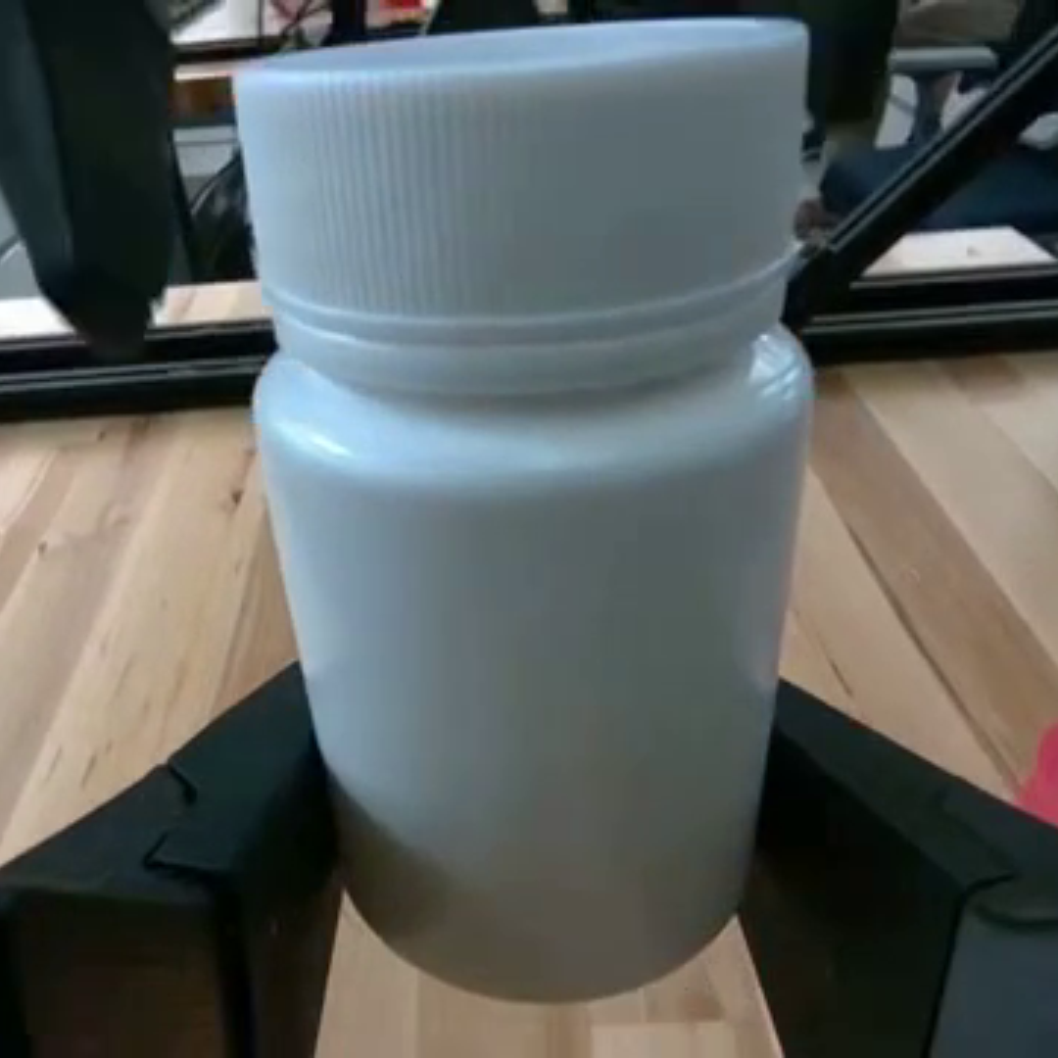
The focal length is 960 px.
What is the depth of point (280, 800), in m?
0.073
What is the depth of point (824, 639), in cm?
34.9
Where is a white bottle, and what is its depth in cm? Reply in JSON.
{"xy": [530, 398], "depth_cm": 5.3}
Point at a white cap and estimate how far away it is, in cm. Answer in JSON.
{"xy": [524, 186], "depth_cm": 4.8}
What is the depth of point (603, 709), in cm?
6.2
